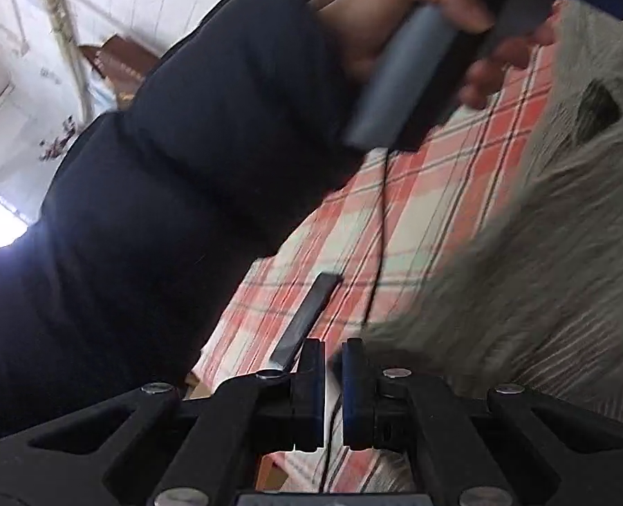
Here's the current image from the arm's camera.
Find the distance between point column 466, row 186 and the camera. approximately 1.6 ft
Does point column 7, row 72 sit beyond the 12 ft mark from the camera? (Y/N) N
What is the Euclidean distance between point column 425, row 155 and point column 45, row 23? approximately 4.8 ft
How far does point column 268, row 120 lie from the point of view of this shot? approximately 0.7 ft
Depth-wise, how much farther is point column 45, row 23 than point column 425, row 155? approximately 2.7 ft
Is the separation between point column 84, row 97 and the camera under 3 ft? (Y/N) N
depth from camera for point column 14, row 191 approximately 7.9 ft
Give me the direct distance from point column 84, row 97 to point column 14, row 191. approximately 3.0 ft
